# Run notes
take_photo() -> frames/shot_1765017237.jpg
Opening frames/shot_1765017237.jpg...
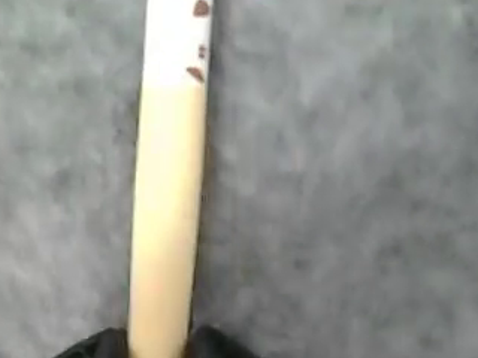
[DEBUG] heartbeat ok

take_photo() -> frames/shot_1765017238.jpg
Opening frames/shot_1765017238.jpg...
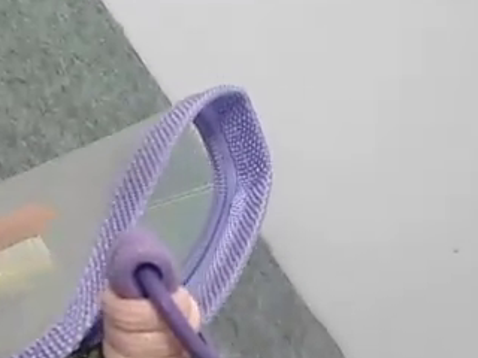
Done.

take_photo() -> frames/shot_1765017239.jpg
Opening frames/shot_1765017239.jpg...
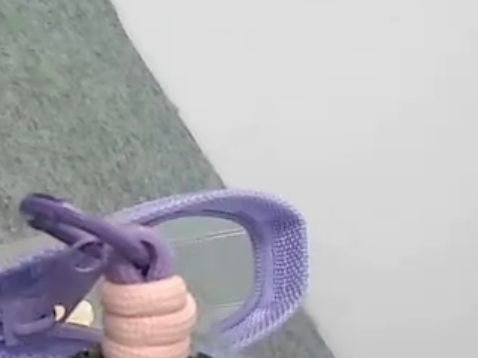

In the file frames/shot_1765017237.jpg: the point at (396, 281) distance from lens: 11.4 centimetres
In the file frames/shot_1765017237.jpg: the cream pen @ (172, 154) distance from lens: 10.7 centimetres
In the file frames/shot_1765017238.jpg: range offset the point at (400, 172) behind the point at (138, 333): 38.4 centimetres
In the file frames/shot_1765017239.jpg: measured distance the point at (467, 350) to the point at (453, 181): 12.7 centimetres
